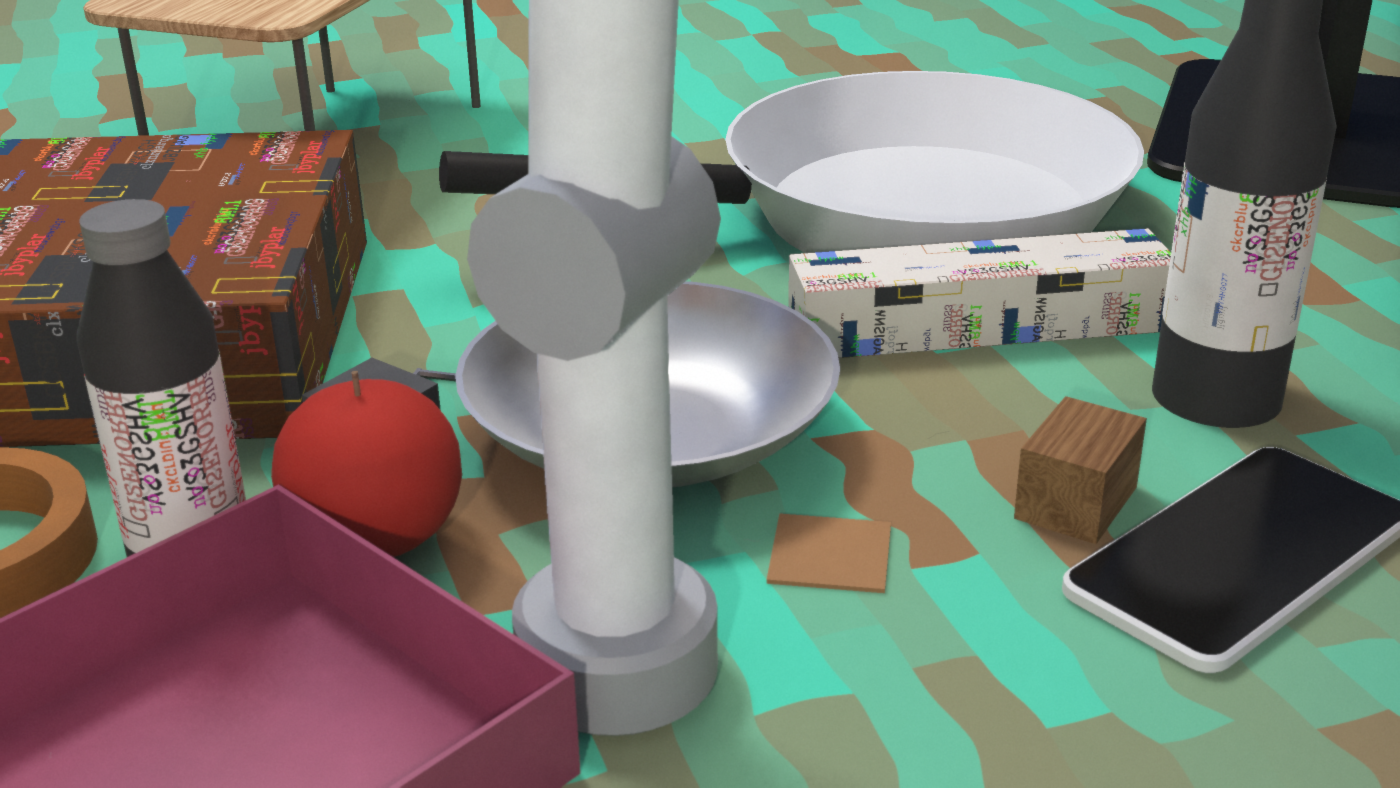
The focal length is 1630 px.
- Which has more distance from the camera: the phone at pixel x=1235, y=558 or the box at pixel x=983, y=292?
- the box
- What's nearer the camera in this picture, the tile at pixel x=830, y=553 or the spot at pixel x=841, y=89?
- the tile at pixel x=830, y=553
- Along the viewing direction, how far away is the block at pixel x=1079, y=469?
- approx. 0.658 metres
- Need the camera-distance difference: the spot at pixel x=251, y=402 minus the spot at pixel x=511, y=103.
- approx. -0.396 metres
